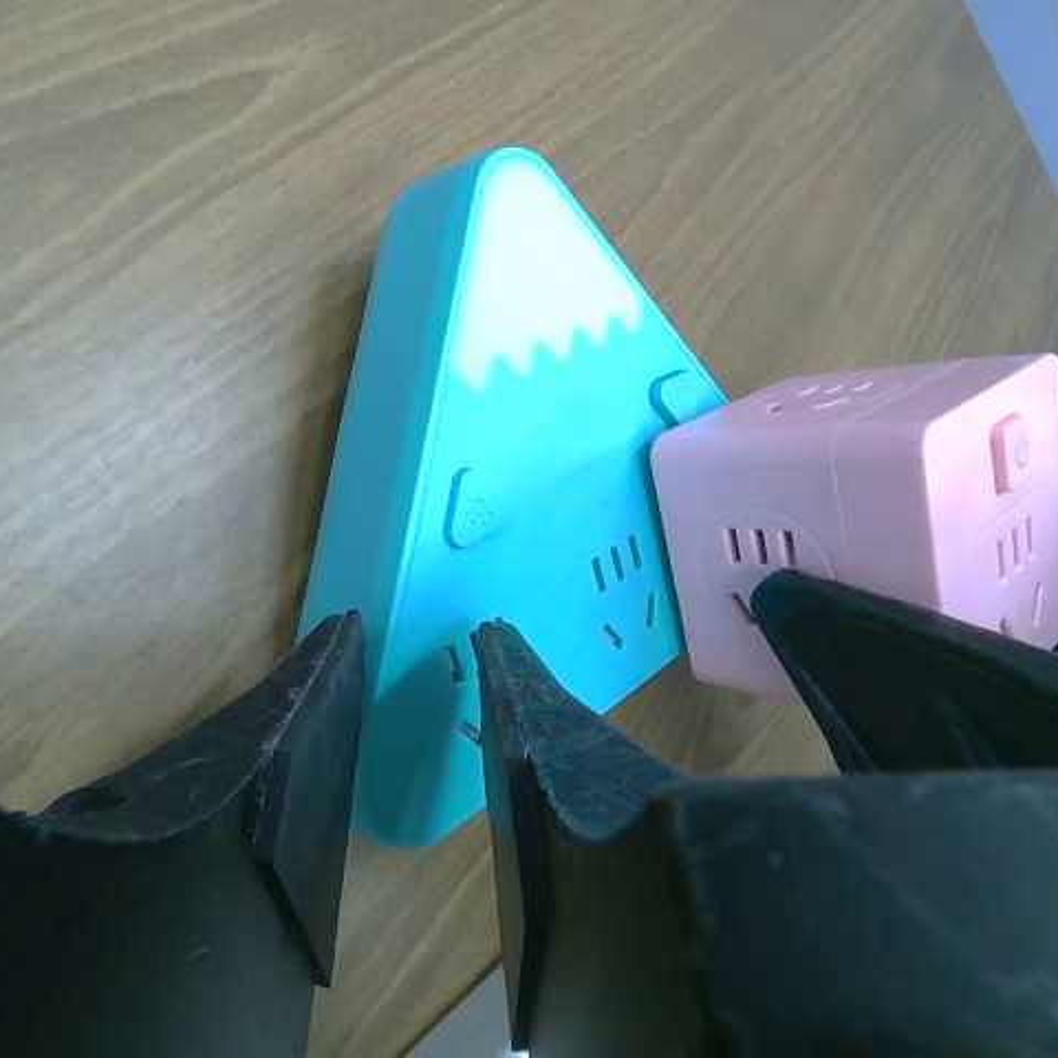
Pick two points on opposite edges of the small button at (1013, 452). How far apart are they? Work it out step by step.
Real span ≈ 1.3 cm
Edges: (1009, 417), (1017, 487)
Span in pixels = √((1017 - 1009)² + (487 - 417)²) = 70 px
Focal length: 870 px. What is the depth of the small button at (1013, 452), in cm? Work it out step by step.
Depth = focal length · real span / span in pixels = 870 · 1.3 / 70 = 16.2 cm
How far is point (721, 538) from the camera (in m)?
0.183
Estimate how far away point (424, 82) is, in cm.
22.5
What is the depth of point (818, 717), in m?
0.163
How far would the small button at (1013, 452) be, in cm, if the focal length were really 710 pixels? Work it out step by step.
Depth = focal length · real span / span in pixels = 710 · 1.3 / 70 = 13.2 cm
